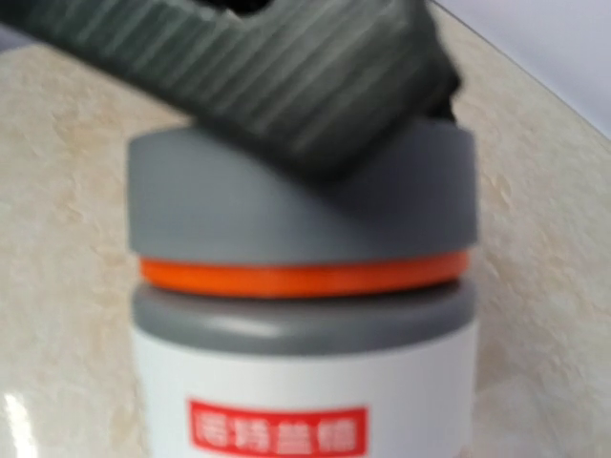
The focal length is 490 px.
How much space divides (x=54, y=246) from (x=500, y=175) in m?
0.419

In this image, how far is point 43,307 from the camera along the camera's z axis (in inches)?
13.07

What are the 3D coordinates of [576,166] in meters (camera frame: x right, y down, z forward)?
(0.304, -0.070, 0.493)

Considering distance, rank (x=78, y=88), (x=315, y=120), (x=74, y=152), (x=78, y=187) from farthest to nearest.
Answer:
(x=78, y=88)
(x=74, y=152)
(x=78, y=187)
(x=315, y=120)

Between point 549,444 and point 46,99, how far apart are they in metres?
0.571

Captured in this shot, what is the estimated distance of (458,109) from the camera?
536 millimetres

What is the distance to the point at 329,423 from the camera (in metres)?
0.047

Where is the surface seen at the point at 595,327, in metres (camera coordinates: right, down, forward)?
(0.243, 0.081, 0.362)

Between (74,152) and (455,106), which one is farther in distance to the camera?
(455,106)

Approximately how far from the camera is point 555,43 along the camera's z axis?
59.8 cm

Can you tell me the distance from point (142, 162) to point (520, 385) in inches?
13.61

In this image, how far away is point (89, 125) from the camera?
0.466 metres

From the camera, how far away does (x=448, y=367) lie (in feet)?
0.175

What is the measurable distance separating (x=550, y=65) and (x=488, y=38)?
0.120 meters

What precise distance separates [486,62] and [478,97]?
0.099 meters

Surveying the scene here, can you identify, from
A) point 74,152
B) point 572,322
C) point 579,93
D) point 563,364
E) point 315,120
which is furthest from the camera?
point 579,93

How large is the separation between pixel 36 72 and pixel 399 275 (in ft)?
1.993

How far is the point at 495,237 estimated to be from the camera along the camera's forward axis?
0.415 metres

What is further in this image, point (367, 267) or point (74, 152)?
point (74, 152)

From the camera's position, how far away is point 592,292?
0.384 metres

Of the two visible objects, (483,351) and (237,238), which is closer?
(237,238)

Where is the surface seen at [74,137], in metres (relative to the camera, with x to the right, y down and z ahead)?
(-0.224, -0.091, 0.453)

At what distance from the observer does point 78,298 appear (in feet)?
1.116
